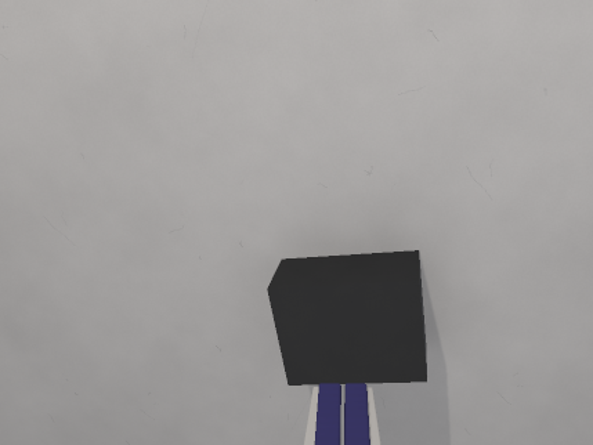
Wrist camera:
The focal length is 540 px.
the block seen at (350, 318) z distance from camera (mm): 244
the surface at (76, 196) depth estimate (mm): 283
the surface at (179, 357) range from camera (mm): 313
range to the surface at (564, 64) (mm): 213
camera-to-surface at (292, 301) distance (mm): 247
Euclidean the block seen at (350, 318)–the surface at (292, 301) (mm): 28
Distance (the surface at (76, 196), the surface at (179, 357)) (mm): 104
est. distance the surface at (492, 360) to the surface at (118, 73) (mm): 230
